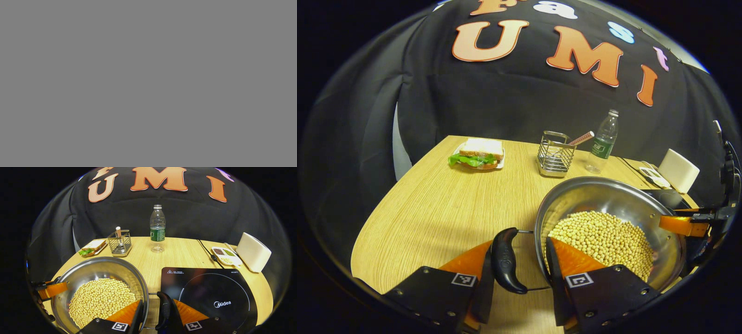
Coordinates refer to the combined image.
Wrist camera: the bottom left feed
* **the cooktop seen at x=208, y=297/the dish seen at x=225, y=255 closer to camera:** the cooktop
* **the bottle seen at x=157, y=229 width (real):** 6 cm
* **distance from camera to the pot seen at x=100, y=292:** 19 cm
